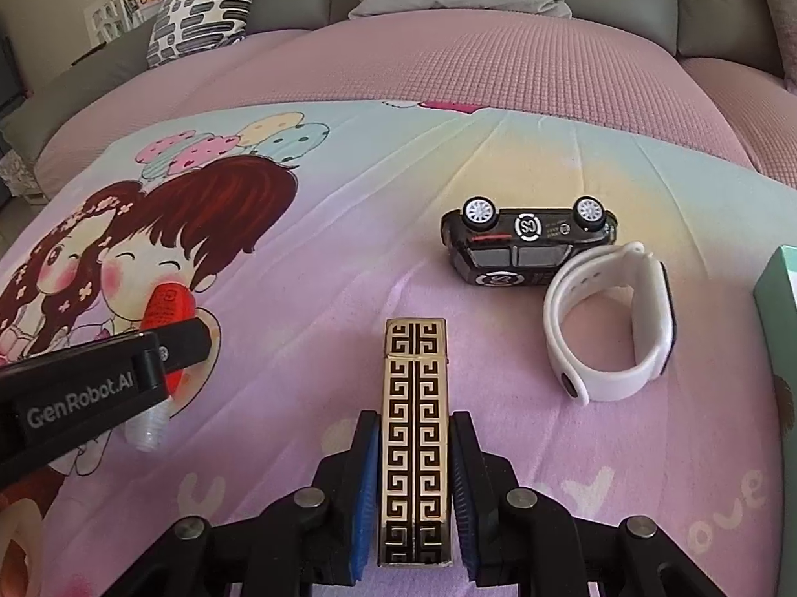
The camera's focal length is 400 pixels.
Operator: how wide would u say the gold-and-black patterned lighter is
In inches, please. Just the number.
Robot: 0.7
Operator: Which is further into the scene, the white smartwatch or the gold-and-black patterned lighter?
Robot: white smartwatch
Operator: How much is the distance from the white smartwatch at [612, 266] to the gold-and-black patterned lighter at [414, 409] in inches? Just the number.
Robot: 3.7
